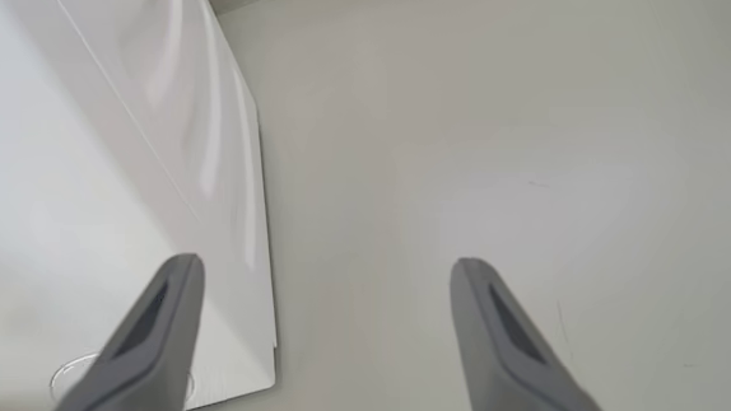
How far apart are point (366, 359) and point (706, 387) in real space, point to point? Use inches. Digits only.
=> 9.4
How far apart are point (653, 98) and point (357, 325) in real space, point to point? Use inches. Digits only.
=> 14.3
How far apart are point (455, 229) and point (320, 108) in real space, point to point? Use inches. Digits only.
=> 10.4
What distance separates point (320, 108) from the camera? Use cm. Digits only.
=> 76.6
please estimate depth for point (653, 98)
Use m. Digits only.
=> 0.632
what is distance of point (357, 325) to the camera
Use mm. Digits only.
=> 544
